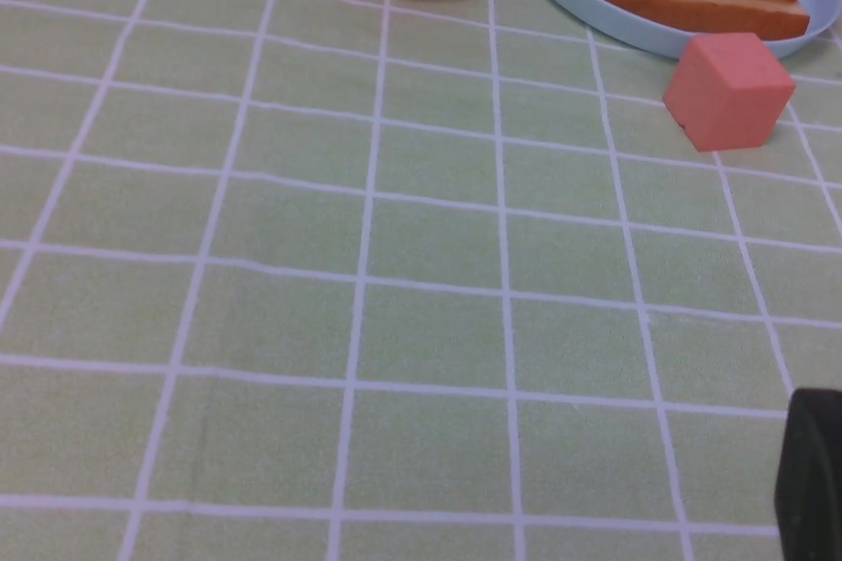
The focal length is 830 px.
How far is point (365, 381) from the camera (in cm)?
24.2
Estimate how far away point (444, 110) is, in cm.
33.3
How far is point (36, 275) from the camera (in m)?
0.240
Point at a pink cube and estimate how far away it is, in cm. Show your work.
Location: (727, 88)
Opposite edges: (696, 148), (757, 36)
Apparent size = sqrt((757 - 696)^2 + (148 - 36)^2) = 128 px
Real size: about 5.5 cm
Distance = focal length * real size / apparent size = 830 * 5.5 / 128 = 35.7 cm
